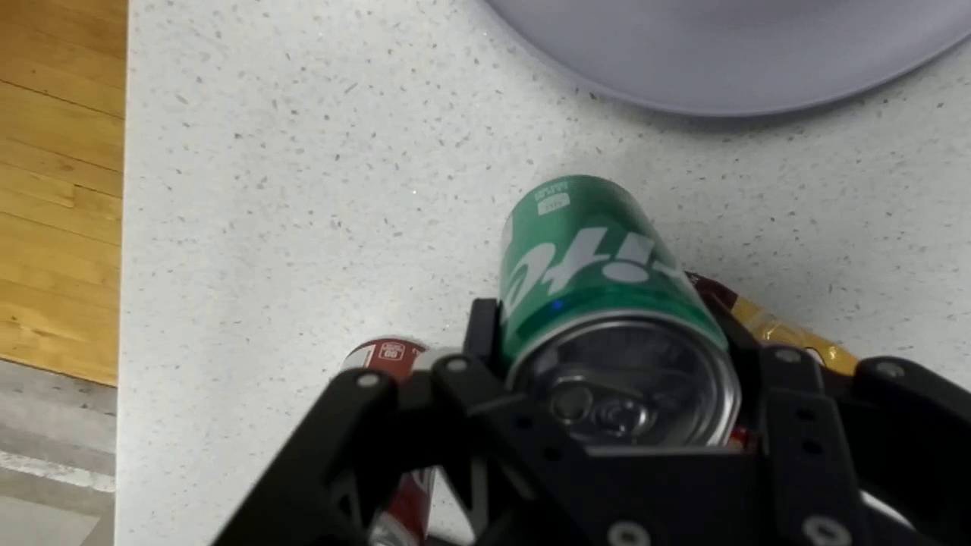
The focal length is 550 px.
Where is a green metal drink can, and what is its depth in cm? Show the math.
Position in the image: (615, 355)
Edges: (501, 310), (707, 310)
Span in the image = 707 − 501 = 206 px
Real span ≈ 5.3 cm
Depth = focal length × real span / span in the image = 550 × 5.3 / 206 = 14.2 cm
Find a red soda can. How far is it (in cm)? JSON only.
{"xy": [389, 353], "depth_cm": 26.8}
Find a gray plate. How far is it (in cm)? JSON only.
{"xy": [702, 58], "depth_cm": 21.5}
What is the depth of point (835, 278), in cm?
26.4
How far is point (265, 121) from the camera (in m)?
0.237
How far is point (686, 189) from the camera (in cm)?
24.6
